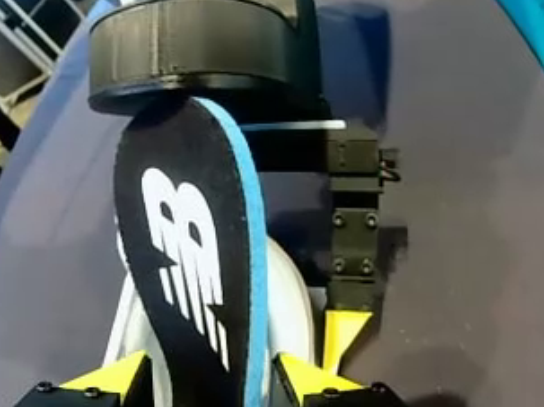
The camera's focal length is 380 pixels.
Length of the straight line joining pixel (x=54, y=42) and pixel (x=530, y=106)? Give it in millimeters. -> 2990 millimeters
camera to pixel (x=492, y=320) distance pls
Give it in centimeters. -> 16.7 centimeters
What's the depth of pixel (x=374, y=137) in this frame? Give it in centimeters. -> 14.2 centimeters
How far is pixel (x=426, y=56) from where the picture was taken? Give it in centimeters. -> 26.8 centimeters
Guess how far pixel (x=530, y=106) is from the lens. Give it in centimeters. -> 21.3 centimeters
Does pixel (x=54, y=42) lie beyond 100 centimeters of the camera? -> Yes
